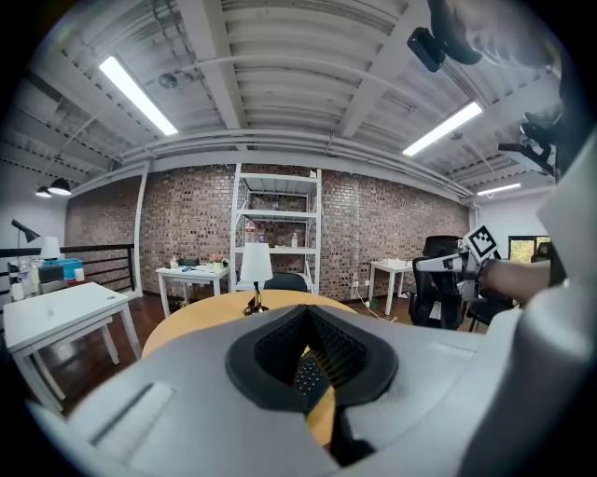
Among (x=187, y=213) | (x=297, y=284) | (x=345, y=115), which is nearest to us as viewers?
(x=297, y=284)

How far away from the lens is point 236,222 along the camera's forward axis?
151.6 cm

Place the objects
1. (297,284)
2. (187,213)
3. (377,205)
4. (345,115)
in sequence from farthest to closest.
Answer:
(377,205) → (187,213) → (345,115) → (297,284)

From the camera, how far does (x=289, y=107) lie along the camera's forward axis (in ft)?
5.191

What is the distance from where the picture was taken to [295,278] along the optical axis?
1379 millimetres

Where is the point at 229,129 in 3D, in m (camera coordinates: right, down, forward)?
(-0.983, -1.444, 1.544)

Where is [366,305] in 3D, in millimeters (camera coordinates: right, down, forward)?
(1105, 1209, 2142)

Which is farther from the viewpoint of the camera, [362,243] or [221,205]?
[362,243]

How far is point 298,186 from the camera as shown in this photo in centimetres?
187.3

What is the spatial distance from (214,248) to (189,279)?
78.9 centimetres

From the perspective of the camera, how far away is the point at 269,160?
84.60 inches

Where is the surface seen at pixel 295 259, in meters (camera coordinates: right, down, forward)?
(-0.099, 0.388, 2.178)

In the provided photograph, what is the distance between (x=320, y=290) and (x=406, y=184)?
9.277ft

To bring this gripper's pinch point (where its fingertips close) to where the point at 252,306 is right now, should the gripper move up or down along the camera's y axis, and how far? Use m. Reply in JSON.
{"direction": "down", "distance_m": 0.309}

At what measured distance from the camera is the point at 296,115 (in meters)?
1.727

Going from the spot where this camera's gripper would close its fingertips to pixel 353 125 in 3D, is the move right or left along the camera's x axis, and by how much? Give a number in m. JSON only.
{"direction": "right", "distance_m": 0.690}

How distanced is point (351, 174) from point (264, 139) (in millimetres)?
1580

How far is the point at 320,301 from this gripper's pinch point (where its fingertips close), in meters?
0.852

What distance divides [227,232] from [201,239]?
18.07 inches

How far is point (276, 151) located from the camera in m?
2.172

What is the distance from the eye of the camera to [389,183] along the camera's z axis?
2.484 metres

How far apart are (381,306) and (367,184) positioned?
2.194 metres

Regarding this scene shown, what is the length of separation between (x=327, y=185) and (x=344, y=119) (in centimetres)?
106.7

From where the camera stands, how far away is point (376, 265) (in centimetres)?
219.3

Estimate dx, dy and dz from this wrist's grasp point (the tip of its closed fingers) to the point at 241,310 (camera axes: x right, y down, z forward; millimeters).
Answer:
(-340, 366, 574)

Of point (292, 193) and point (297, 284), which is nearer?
point (297, 284)
